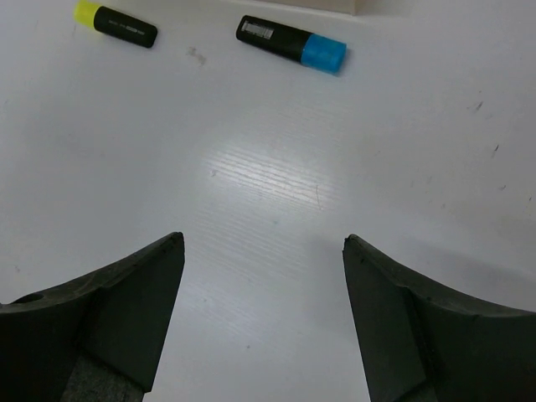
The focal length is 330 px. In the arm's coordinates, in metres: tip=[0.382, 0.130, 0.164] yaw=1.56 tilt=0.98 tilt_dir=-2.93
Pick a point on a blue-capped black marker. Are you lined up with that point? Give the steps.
Blue-capped black marker: at (322, 54)
Where the gripper would land if it went straight down: (322, 232)
Gap right in the image ≈ 0.006 m
Gap up in the image ≈ 0.152 m
Image right, in the arm's axes = (cos(yaw), sin(yaw)) = (cos(1.56), sin(1.56)) = (0.011, 1.000)
Image up, in the arm's axes = (-sin(yaw), cos(yaw)) = (-1.000, 0.011)
Move = gap right × image right + gap up × image up = 0.006 × (0.011, 1.000) + 0.152 × (-1.000, 0.011) = (-0.152, 0.008) m
Target = tip + move = (0.382, 0.130) + (-0.152, 0.008) = (0.230, 0.138) m
Length of the move = √((-0.152)² + 0.008²) = 0.152 m
Lined up (within 0.02 m)? 0.152 ≥ 0.02, so no
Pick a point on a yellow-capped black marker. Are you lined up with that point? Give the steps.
Yellow-capped black marker: at (105, 20)
Where the gripper would land if it went straight down: (322, 232)
Gap right in the image ≈ -0.229 m
Gap up in the image ≈ 0.227 m
Image right, in the arm's axes = (cos(yaw), sin(yaw)) = (cos(1.56), sin(1.56)) = (0.011, 1.000)
Image up, in the arm's axes = (-sin(yaw), cos(yaw)) = (-1.000, 0.011)
Move = gap right × image right + gap up × image up = -0.229 × (0.011, 1.000) + 0.227 × (-1.000, 0.011) = (-0.230, -0.227) m
Target = tip + move = (0.382, 0.130) + (-0.230, -0.227) = (0.152, -0.097) m
Length of the move = √((-0.230)² + (-0.227)²) = 0.323 m
Lined up (within 0.02 m)? 0.323 ≥ 0.02, so no
